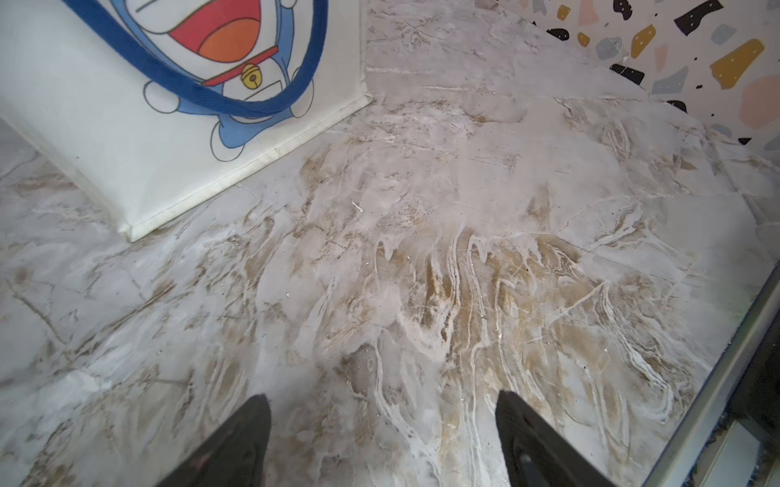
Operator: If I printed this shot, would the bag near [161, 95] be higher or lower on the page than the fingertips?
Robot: In the shot, the bag near [161, 95] appears higher than the fingertips.
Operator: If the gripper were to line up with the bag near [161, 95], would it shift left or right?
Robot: It's left for the bag near [161, 95].
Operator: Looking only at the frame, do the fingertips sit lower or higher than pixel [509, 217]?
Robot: In the frame, the fingertips appear lower than pixel [509, 217].
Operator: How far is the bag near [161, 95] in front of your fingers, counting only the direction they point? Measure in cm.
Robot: Looks like 17.8 cm.
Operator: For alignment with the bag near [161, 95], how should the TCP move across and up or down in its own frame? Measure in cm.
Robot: Go 17.3 cm left and 9.4 cm up.
